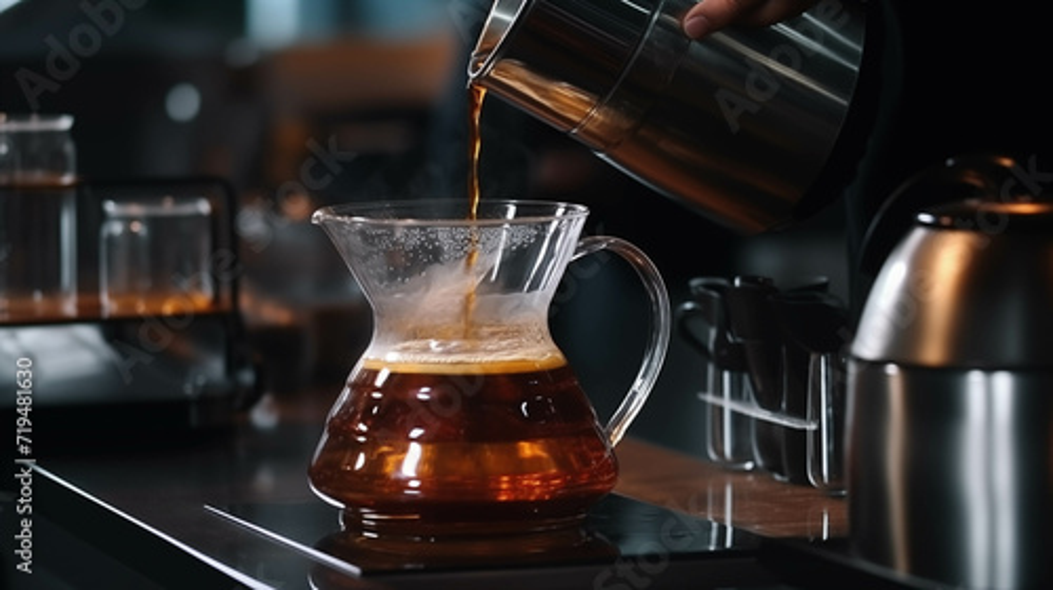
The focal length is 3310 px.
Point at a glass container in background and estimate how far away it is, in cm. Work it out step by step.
Pixel: (156, 256)
Edge pixels: (144, 315), (169, 197)
Span in pixels = sqrt((169 - 144)^2 + (315 - 197)^2) = 121 px
Actual span: about 7.8 cm
Distance from the camera = focal length * actual span / span in pixels = 3310 * 7.8 / 121 = 213.4 cm
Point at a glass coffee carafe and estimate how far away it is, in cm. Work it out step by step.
Pixel: (470, 374)
Edge pixels: (458, 534), (483, 201)
Span in pixels = sqrt((483 - 458)^2 + (534 - 201)^2) = 334 px
Actual span: about 15.6 cm
Distance from the camera = focal length * actual span / span in pixels = 3310 * 15.6 / 334 = 154.6 cm
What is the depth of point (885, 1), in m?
1.695
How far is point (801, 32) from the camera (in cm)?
166.8
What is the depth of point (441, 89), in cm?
227.0
